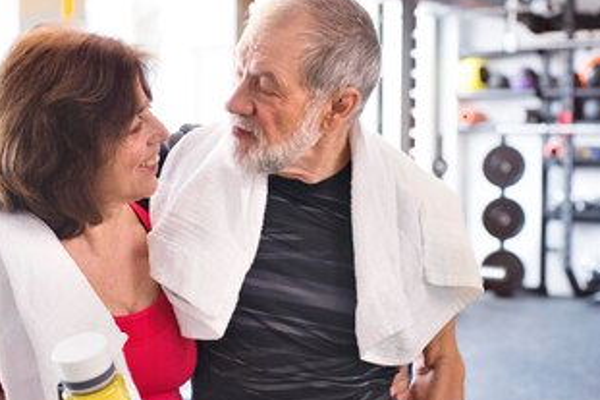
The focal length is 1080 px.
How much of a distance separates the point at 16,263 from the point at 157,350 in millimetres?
211

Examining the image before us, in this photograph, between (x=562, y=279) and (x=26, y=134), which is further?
(x=562, y=279)

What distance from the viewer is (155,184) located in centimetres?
126

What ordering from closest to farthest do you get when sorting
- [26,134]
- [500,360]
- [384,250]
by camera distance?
[26,134] → [384,250] → [500,360]

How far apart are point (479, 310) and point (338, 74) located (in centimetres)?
687

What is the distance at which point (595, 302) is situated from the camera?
8352 mm

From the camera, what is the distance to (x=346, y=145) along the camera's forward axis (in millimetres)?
1454

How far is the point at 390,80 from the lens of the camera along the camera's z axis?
4522 mm

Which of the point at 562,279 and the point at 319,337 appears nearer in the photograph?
the point at 319,337

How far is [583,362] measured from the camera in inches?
242

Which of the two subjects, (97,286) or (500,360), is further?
(500,360)

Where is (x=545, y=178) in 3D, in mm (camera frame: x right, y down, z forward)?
(1950, -168, 8633)

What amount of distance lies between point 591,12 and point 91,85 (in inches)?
330

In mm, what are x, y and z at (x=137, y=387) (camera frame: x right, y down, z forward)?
(-186, 215, 1234)

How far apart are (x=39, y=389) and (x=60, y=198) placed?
0.21 metres

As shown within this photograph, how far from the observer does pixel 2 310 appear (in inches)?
44.6

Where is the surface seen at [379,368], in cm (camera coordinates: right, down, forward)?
(10, 22, 142)

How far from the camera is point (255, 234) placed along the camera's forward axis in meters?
1.36

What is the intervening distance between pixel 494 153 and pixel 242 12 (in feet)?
4.67

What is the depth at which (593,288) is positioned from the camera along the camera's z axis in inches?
330

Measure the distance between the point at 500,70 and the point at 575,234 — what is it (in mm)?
1558

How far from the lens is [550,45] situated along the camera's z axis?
27.3 ft

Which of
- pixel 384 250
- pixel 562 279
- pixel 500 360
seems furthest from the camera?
pixel 562 279
